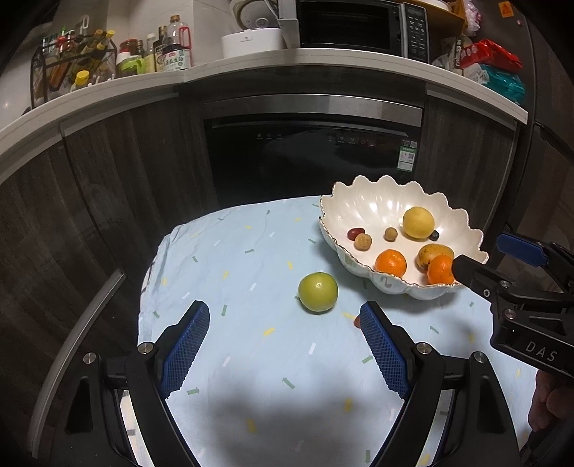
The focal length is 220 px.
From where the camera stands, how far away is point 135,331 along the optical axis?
0.446m

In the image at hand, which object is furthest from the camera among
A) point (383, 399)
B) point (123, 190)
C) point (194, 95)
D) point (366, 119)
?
point (194, 95)

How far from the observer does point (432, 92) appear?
1.110ft

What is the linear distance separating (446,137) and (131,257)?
0.835 meters

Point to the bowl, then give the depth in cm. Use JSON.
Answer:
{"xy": [362, 201], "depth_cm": 39.6}

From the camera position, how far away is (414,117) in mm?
397

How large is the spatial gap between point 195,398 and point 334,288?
202mm

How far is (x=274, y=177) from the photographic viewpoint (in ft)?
2.026

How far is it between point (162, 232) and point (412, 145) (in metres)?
0.697

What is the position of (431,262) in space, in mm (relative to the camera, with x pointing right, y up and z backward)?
(200, -24, -252)

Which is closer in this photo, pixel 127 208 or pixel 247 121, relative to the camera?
pixel 127 208

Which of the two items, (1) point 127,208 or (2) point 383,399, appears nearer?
(2) point 383,399

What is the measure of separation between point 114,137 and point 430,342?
2.123 ft

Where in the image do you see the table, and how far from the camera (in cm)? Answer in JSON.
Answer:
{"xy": [251, 252], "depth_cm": 35.2}

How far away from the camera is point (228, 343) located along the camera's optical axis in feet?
0.761

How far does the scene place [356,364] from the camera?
20.8 centimetres

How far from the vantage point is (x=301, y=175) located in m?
0.592

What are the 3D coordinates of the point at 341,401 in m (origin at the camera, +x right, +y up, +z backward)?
(0.058, -0.159, -0.176)

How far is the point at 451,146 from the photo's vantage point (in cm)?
40.6
